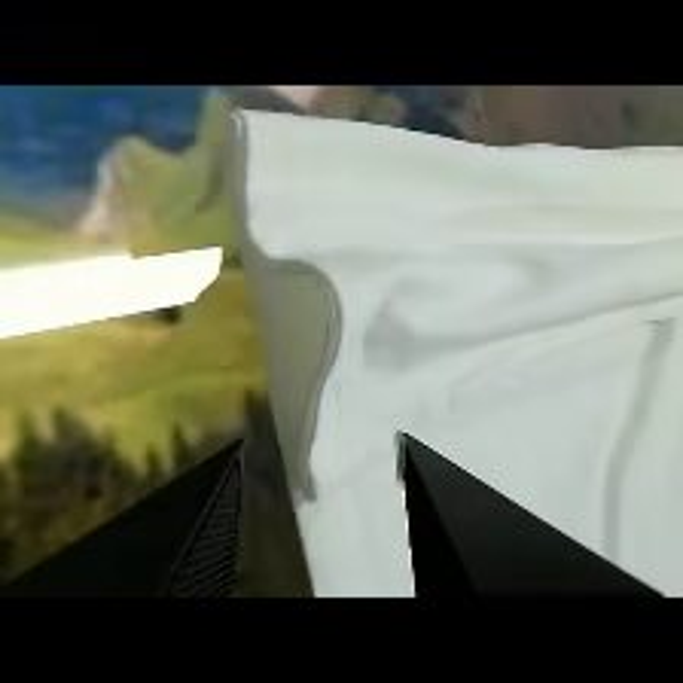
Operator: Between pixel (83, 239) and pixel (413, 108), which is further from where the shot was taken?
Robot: pixel (413, 108)
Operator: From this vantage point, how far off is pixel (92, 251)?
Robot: roughly 9.8 in
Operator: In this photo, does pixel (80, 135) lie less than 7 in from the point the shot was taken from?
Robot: no
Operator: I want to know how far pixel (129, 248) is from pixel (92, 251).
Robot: roughly 0.5 in
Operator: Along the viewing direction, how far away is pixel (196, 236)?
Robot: roughly 10.7 in
